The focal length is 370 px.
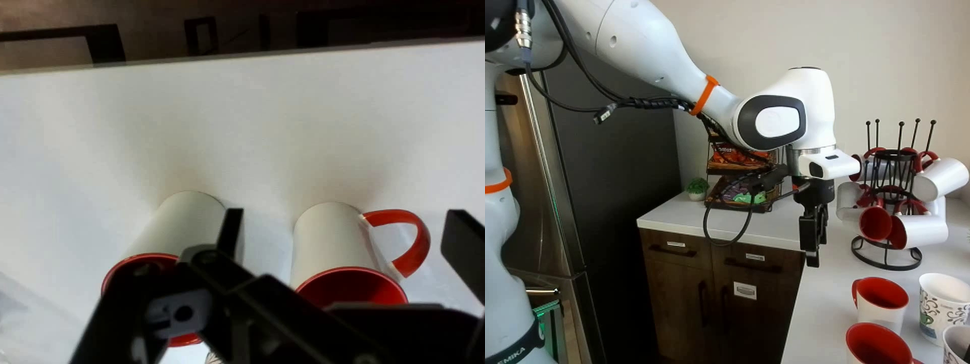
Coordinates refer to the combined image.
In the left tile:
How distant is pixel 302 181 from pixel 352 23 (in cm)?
22.8

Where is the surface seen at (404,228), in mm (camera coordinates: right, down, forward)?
(161, 46, 358)

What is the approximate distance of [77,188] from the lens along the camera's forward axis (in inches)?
14.72

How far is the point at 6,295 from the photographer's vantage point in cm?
44.6

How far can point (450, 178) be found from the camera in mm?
338

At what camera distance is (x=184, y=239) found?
0.932 ft

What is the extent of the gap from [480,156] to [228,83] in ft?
0.783

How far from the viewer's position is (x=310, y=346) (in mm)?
72

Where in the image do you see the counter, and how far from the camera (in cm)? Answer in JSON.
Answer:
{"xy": [271, 126], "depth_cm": 33.0}

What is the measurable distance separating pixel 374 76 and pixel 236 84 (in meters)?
0.116

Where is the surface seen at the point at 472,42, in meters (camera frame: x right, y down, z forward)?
(0.186, -0.113, 0.288)

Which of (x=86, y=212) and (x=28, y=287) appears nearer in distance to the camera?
(x=86, y=212)

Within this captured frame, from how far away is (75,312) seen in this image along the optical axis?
45.0cm

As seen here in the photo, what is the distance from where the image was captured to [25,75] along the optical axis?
330mm

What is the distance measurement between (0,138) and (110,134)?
0.101 m

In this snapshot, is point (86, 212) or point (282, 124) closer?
point (282, 124)

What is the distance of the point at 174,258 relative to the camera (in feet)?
0.862

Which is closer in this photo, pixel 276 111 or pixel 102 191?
pixel 276 111
